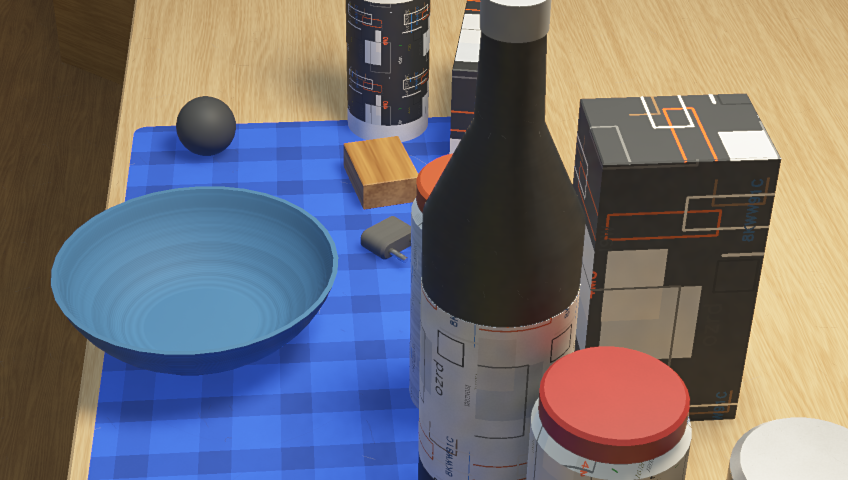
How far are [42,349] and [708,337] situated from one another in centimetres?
131.5

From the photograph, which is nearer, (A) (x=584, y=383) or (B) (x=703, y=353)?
(A) (x=584, y=383)

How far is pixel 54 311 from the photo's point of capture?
2030mm

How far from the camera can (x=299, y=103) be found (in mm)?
1152

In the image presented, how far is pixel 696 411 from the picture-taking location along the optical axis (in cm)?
85.7

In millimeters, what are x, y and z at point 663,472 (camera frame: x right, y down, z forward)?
(107, 104, 672)

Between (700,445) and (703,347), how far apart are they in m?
0.059

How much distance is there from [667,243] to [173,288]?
0.330 meters

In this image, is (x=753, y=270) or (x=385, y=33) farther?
(x=385, y=33)

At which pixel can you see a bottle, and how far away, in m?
(497,262), 0.669 m

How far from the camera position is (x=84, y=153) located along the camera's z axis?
92.82 inches

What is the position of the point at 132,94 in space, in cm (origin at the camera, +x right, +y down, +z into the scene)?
(-22.5, -11.2, 115.9)

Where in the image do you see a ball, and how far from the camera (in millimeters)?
[206, 126], 1059 millimeters

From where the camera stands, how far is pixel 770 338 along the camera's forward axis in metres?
0.926

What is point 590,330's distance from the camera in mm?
816

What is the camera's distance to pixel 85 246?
0.926m

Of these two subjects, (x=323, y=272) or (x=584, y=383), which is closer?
(x=584, y=383)

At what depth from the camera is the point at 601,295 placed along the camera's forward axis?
802 millimetres

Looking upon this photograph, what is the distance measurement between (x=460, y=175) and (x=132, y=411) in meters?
0.293
